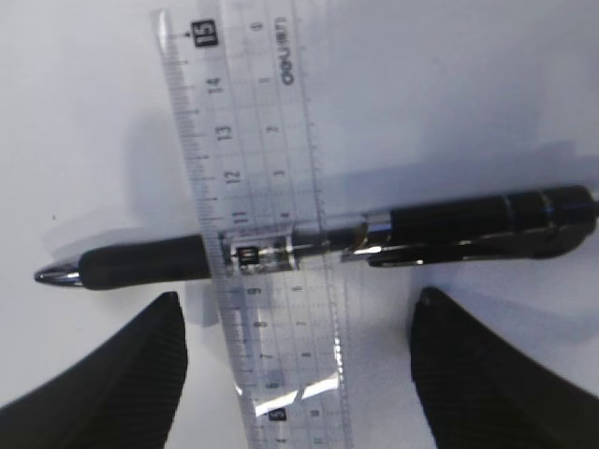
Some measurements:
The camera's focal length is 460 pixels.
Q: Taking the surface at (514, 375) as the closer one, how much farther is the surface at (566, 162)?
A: 0.025 metres
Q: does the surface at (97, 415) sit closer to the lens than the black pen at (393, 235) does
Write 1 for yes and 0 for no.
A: 1
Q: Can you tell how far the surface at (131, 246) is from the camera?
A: 0.121 metres
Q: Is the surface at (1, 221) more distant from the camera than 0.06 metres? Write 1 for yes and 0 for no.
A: 1
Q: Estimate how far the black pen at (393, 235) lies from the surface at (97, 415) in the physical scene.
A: 0.068 metres
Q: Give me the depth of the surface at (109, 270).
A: 0.119 metres
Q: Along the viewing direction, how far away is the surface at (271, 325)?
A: 0.119 metres
